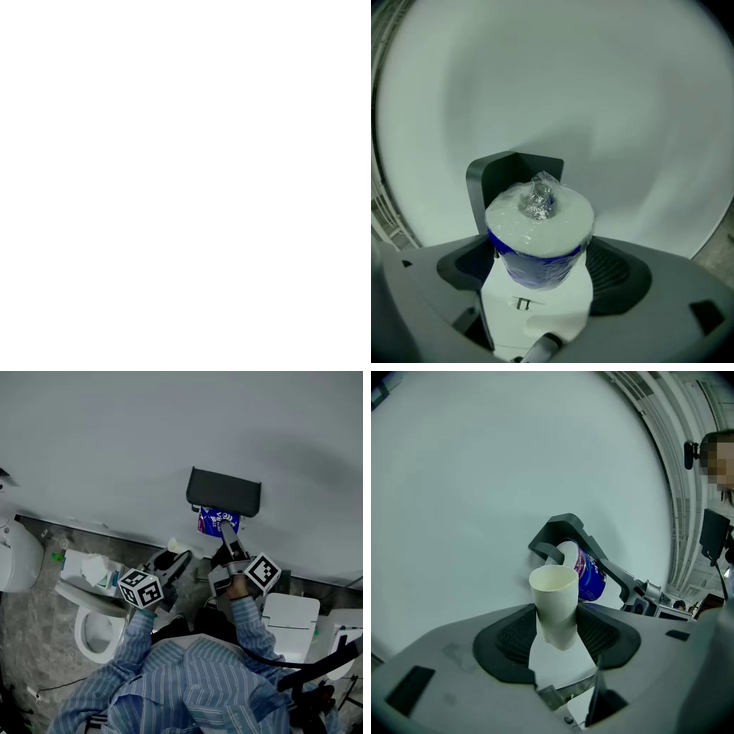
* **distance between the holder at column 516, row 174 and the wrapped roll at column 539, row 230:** 134 mm
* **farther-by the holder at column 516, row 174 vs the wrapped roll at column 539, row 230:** 116 mm
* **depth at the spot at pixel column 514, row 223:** 61 mm
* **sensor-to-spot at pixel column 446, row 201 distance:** 225 mm
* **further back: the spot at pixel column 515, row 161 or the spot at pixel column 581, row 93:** the spot at pixel column 515, row 161
